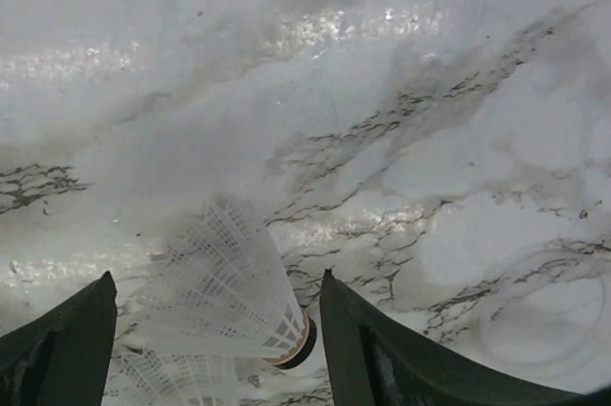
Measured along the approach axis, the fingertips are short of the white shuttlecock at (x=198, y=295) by 3.7 centimetres.
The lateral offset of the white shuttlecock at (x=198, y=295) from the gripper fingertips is 1.0 centimetres left.
